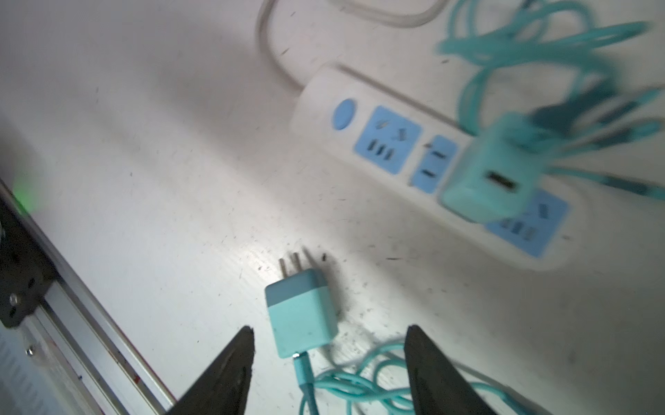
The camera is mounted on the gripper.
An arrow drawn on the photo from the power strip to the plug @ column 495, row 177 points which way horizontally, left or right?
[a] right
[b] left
a

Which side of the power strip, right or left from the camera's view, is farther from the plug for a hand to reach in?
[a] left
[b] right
a

